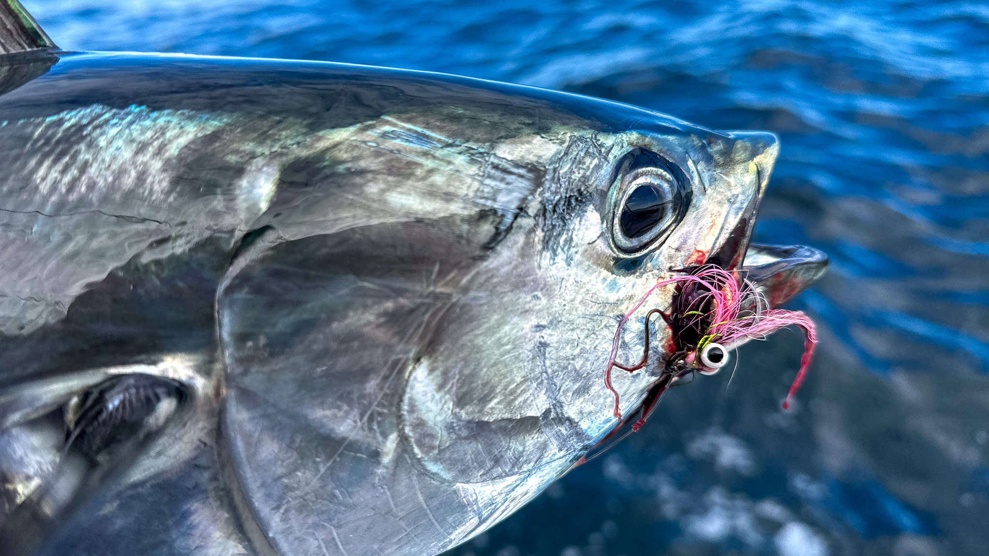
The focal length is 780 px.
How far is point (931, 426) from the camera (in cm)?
30.1
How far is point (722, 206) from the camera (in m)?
0.21
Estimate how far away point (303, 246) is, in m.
0.18
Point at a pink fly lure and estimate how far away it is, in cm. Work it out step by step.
Position in the image: (721, 321)
Edges: (618, 323), (812, 321)
Size in pixels = √((812 − 618)² + (323 − 321)²) = 194 px
Actual size ≈ 5.2 cm
Distance = focal length × actual size / size in pixels = 780 × 5.2 / 194 = 20.9 cm
